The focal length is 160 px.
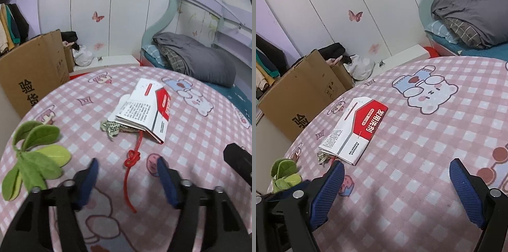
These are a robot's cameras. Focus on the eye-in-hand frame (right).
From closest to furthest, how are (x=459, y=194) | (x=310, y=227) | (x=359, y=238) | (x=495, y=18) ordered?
(x=310, y=227) → (x=459, y=194) → (x=359, y=238) → (x=495, y=18)

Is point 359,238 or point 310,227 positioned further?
point 359,238

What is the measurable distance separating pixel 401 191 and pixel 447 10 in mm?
1183

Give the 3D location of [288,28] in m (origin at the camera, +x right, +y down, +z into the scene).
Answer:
(-0.888, -0.864, 1.081)

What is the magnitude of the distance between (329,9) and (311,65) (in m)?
0.679

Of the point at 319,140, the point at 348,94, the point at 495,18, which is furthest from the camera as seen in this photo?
the point at 495,18

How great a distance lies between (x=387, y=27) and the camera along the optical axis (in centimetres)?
119.4

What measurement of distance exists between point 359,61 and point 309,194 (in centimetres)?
127.7

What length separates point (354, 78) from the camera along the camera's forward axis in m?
1.270

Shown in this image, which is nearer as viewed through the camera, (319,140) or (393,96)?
(393,96)

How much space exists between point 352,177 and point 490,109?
185 millimetres

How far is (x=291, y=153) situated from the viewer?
329 mm

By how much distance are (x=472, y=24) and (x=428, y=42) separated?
27.62 inches

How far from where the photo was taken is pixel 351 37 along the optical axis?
4.061 feet

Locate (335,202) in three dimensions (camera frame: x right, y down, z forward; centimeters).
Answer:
(-5.9, 9.4, 17.7)

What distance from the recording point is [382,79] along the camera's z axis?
338 mm

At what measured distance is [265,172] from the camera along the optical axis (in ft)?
2.409

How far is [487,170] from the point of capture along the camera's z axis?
11.5 centimetres

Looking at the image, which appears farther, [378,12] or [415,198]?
[378,12]

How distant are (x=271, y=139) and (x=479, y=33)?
1.393 meters

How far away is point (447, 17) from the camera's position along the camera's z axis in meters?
0.805

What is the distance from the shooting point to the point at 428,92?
23.0 cm

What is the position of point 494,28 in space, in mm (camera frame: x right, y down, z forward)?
(590, -524, 579)
